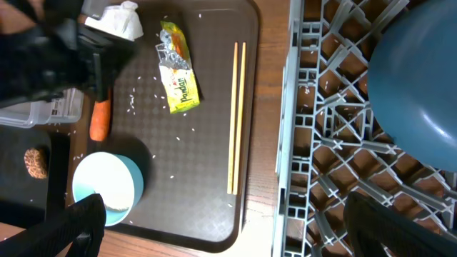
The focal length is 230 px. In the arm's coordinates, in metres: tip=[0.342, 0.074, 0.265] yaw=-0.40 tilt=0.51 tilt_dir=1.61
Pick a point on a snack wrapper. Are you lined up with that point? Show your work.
Snack wrapper: at (175, 64)
Spot straight below the gripper: (267, 155)
Offset right in the picture ≈ -0.149 m
Offset up in the picture ≈ 0.147 m
Picture right, in the arm's axes = (cos(yaw), sin(yaw)) = (cos(-0.40), sin(-0.40)) = (0.921, -0.389)
Picture up, in the arm's axes = (-sin(yaw), cos(yaw)) = (0.389, 0.921)
Move = offset right × picture right + offset up × picture up = -0.149 × (0.921, -0.389) + 0.147 × (0.389, 0.921) = (-0.080, 0.193) m
Target = tip + move = (0.342, 0.074) + (-0.080, 0.193) = (0.262, 0.267) m
Distance to move = √((-0.080)² + 0.193²) = 0.209 m
Lined up (within 0.02 m)? 0.209 ≥ 0.02, so no
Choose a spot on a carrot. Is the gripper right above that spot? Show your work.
Carrot: at (98, 131)
Spot straight below the gripper: (267, 155)
Offset right in the picture ≈ -0.289 m
Offset up in the picture ≈ 0.035 m
Picture right, in the arm's axes = (cos(yaw), sin(yaw)) = (cos(-0.40), sin(-0.40)) = (0.921, -0.389)
Picture up, in the arm's axes = (-sin(yaw), cos(yaw)) = (0.389, 0.921)
Move = offset right × picture right + offset up × picture up = -0.289 × (0.921, -0.389) + 0.035 × (0.389, 0.921) = (-0.253, 0.145) m
Target = tip + move = (0.342, 0.074) + (-0.253, 0.145) = (0.089, 0.219) m
Distance to move = √((-0.253)² + 0.145²) = 0.292 m
Lined up (within 0.02 m)? 0.292 ≥ 0.02, so no
